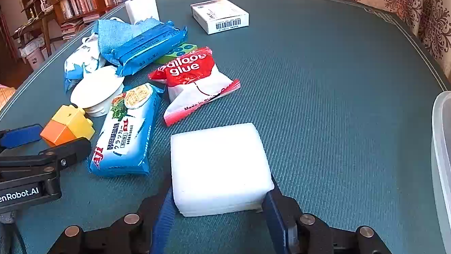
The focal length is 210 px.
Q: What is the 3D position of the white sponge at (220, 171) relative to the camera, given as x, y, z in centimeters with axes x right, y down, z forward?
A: (0.1, 2.4, 10.4)
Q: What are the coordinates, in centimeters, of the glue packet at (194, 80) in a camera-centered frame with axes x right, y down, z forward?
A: (-1.9, -3.5, 16.4)
